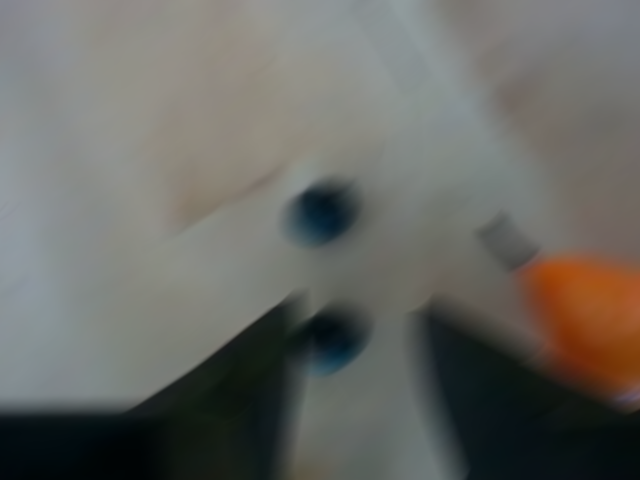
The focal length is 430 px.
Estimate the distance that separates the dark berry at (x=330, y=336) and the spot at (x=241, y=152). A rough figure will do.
6 centimeters
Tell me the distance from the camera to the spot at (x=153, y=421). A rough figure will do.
3 centimeters
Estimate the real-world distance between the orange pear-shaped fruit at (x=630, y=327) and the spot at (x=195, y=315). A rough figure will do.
10 centimeters
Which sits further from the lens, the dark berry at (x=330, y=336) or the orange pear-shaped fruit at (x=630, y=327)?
the dark berry
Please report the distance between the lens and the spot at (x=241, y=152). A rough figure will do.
12 centimeters
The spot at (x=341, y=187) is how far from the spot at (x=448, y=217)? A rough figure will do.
3 centimeters
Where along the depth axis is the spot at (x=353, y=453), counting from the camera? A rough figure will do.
11 centimeters
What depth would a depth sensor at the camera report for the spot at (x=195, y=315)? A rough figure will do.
12 centimeters
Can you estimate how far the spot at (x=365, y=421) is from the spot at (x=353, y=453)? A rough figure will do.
1 centimeter
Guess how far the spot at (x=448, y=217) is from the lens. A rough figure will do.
11 centimeters
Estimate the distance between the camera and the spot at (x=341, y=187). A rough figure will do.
11 centimeters
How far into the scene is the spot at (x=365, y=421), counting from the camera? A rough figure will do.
11 centimeters
